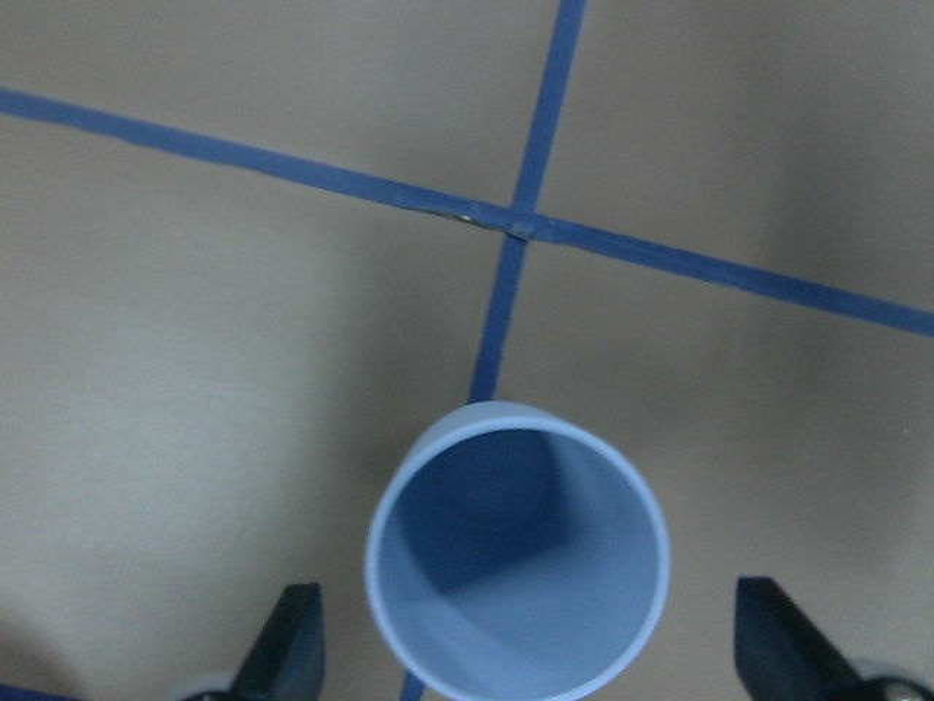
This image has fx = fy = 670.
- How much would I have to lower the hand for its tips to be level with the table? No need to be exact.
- 0.14 meters.
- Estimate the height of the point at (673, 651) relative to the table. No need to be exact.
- 0.00 meters.
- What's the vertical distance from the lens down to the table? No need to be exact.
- 0.29 meters.
